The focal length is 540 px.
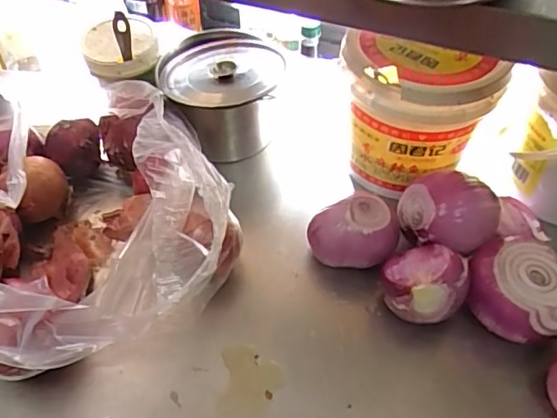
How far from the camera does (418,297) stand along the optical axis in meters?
0.558

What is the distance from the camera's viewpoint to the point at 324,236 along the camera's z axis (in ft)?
2.028

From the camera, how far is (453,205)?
600 mm

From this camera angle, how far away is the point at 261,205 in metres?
0.761

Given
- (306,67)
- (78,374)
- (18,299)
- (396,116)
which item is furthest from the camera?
(306,67)

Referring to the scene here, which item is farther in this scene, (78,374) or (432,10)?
(78,374)

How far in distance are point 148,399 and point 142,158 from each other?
0.794 ft

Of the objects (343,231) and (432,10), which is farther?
(343,231)

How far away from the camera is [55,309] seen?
0.428m

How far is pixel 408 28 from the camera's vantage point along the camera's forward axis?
50.1cm

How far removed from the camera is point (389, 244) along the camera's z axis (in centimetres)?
62.2

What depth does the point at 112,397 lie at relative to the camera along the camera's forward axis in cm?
53.6

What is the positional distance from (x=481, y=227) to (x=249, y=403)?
312 millimetres

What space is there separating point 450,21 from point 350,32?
148 millimetres

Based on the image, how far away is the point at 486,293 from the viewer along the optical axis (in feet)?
1.874

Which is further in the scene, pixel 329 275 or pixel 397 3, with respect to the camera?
pixel 329 275

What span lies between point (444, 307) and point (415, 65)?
266mm

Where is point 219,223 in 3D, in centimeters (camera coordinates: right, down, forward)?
(-5.1, 1.2, 45.7)

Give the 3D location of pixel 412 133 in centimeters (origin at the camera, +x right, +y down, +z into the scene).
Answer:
(15.0, -8.6, 62.2)

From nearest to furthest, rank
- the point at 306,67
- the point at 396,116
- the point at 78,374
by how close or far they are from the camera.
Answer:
the point at 78,374 → the point at 396,116 → the point at 306,67

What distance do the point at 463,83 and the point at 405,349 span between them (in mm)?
293

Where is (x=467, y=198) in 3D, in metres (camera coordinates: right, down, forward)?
(0.204, -0.011, 0.602)

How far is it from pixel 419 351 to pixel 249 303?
0.190m
